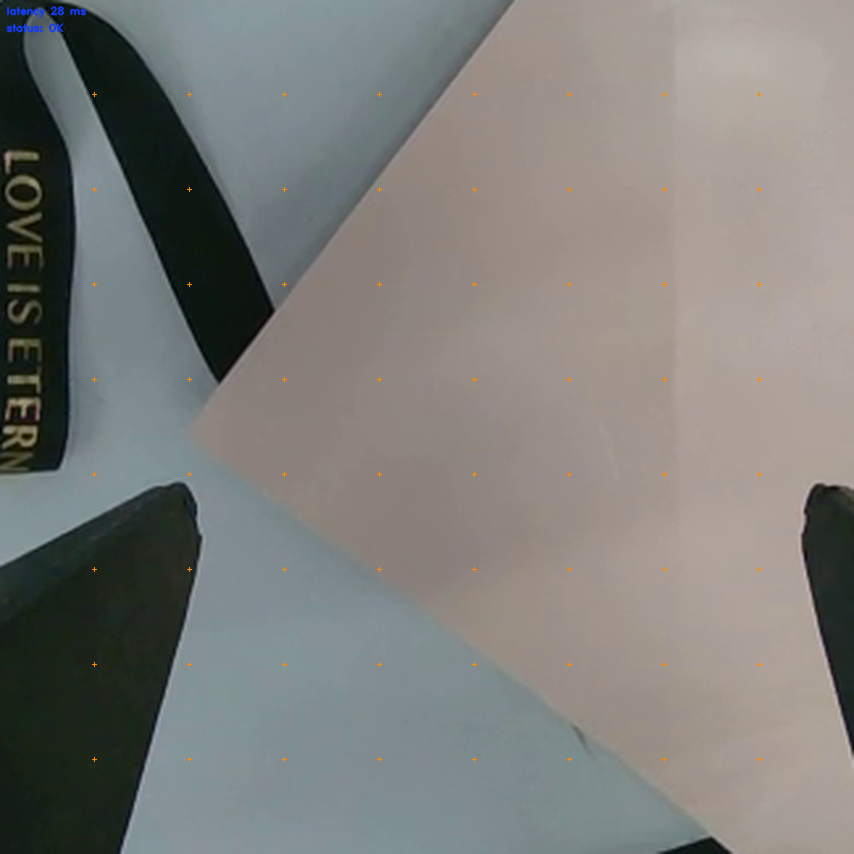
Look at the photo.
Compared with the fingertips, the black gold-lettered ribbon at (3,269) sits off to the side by 0.143 m left.
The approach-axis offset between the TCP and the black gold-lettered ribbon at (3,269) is 0.129 m.
